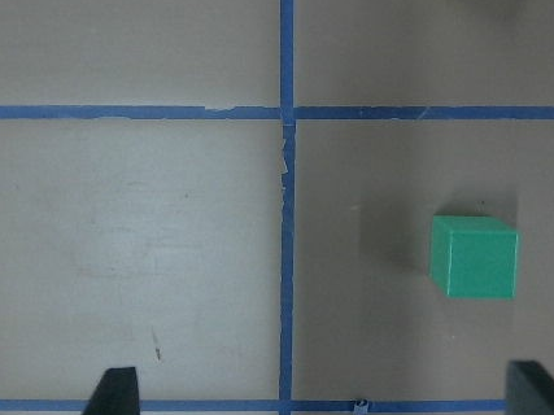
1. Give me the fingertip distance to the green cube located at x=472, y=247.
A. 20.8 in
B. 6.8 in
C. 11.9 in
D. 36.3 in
C. 11.9 in
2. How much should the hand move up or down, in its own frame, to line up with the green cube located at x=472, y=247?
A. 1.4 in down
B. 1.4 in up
A. 1.4 in down
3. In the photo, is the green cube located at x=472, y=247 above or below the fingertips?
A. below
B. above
B. above
